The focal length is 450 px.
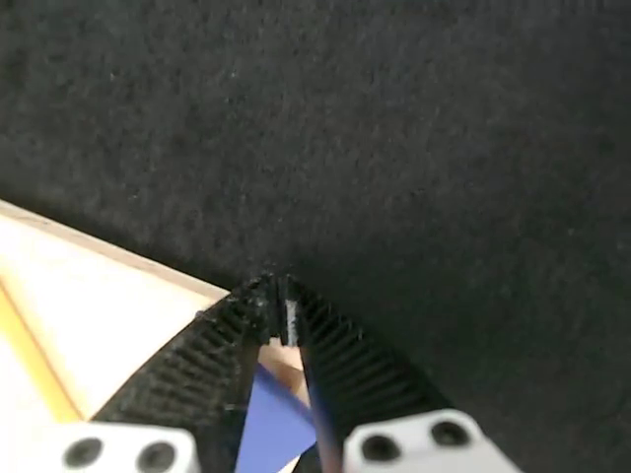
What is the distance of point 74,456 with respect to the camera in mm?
72

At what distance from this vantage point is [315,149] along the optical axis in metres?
0.118

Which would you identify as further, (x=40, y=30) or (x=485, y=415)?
(x=485, y=415)

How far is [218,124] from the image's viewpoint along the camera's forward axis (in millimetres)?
116

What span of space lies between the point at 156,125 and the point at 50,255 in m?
0.046

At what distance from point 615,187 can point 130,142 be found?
0.131m

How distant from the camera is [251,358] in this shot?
0.341 feet

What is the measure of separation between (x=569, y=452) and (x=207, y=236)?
136mm

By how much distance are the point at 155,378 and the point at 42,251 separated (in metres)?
0.057

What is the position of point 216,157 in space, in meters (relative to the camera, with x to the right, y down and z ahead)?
(-0.025, -0.019, 0.118)

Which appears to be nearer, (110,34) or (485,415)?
(110,34)

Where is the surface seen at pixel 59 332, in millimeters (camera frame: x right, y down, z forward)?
(-71, 29, 128)

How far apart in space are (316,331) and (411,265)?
0.037 meters

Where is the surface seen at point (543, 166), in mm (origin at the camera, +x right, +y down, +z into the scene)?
(63, -17, 122)

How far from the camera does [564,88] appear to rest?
117mm

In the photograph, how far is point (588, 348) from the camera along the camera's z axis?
0.448 feet

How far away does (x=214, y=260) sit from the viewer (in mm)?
125

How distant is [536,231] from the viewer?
12.6cm

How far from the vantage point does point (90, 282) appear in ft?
0.407

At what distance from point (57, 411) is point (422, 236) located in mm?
118

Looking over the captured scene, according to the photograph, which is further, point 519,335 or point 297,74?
point 519,335
